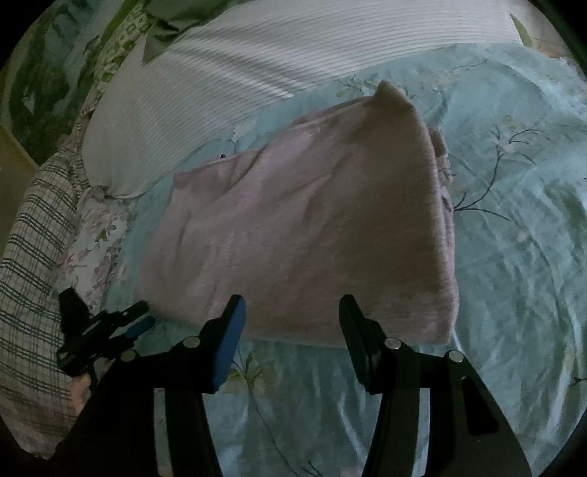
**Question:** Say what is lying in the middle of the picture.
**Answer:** It is a folded piece of plain, dusty-pink fabric, perhaps a garment.

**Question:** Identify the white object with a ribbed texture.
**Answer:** It looks like a white ribbed pillow or cushion.

**Question:** what depth is the pale pink garment near 305,228 at
Reply in plain English.
**Answer:** Looking through the camera, the pale pink garment near 305,228 is about 21.0 cm away.

**Question:** Find the distance between the point at 138,135 and the camera. Reply in plain English.
**Answer:** The depth at the point at 138,135 is 43.5 cm.

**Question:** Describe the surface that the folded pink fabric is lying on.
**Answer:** A blue-green bedsheet with a floral print

